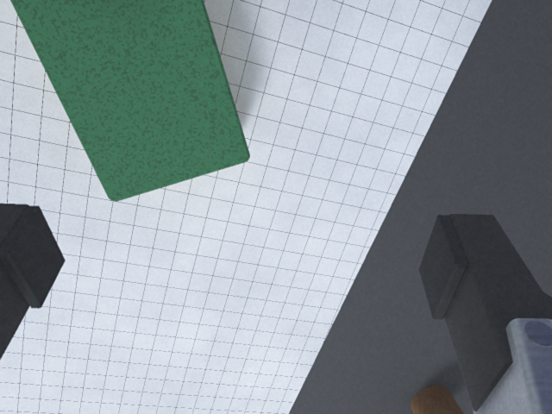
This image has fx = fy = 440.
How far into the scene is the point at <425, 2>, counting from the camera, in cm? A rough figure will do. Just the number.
19

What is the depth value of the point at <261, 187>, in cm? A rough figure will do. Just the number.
22

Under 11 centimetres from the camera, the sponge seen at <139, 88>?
No.

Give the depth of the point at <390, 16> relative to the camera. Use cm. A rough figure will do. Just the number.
19

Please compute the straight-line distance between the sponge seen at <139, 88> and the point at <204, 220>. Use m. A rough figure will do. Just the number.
0.08

